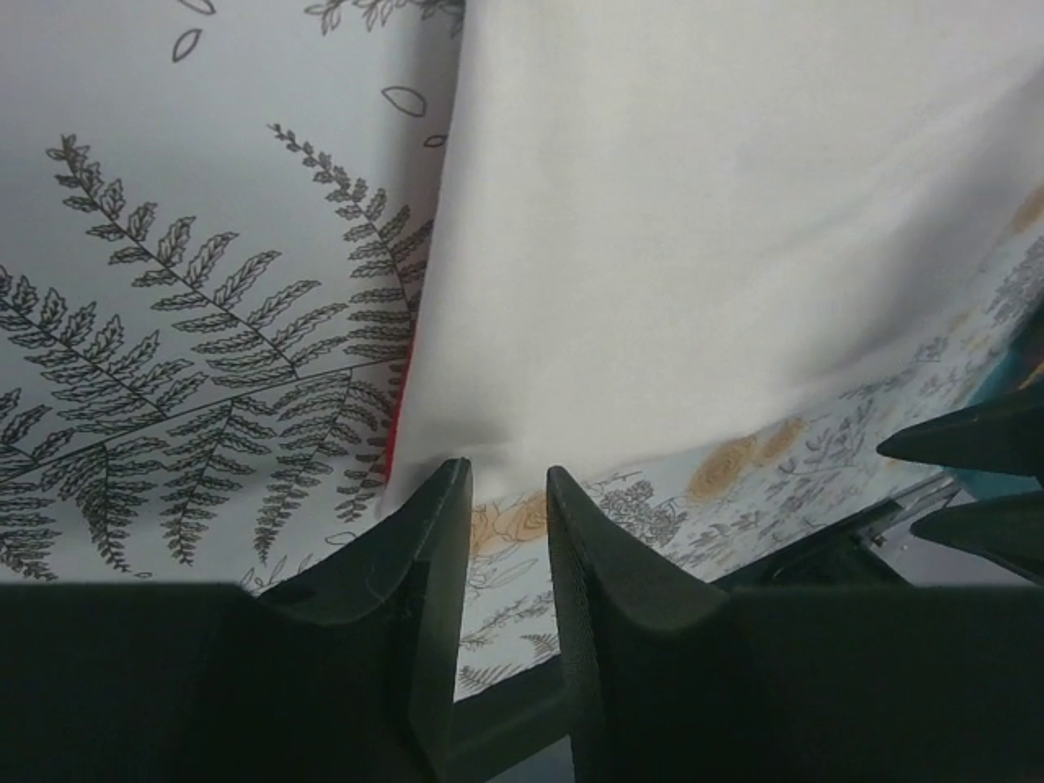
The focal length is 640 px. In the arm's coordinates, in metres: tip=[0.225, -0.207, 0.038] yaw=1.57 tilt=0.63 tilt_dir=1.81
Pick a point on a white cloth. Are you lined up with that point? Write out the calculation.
White cloth: at (715, 211)
Where the gripper would land if it went straight down: (473, 442)
Error right in the picture ≈ 0.071 m
Error up in the picture ≈ 0.042 m
Picture right, in the arm's axes = (cos(yaw), sin(yaw)) = (cos(1.57), sin(1.57)) = (0.001, 1.000)
Picture up, in the arm's axes = (-sin(yaw), cos(yaw)) = (-1.000, 0.001)
Move = error right × picture right + error up × picture up = 0.071 × (0.001, 1.000) + 0.042 × (-1.000, 0.001) = (-0.042, 0.071) m
Target = tip + move = (0.225, -0.207) + (-0.042, 0.071) = (0.183, -0.136) m
Distance to move = √((-0.042)² + 0.071²) = 0.082 m
Lined up (within 0.02 m)? 0.082 ≥ 0.02, so no
